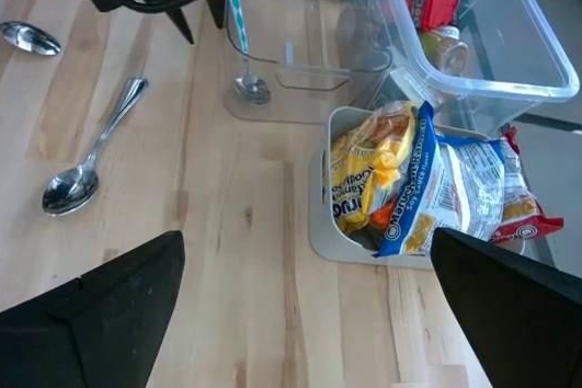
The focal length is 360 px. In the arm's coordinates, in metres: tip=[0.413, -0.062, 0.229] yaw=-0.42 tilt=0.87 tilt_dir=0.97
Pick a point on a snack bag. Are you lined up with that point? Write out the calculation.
Snack bag: pixel (368, 151)
Going straight down, the gripper lands at: (239, 333)
Gap right in the picture ≈ 0.096 m
Gap up in the picture ≈ 0.139 m
Picture right, in the arm's axes = (cos(yaw), sin(yaw)) = (cos(-0.42), sin(-0.42)) = (0.913, -0.408)
Picture up, in the arm's axes = (-sin(yaw), cos(yaw)) = (0.408, 0.913)
Move = gap right * picture right + gap up * picture up = 0.096 * (0.913, -0.408) + 0.139 * (0.408, 0.913) = (0.144, 0.088) m
New position = tip + move = (0.413, -0.062) + (0.144, 0.088) = (0.557, 0.026) m
Distance to move = sqrt(0.144^2 + 0.088^2) = 0.169 m
Lined up (within 0.02 m)? 0.169 >= 0.02, so no
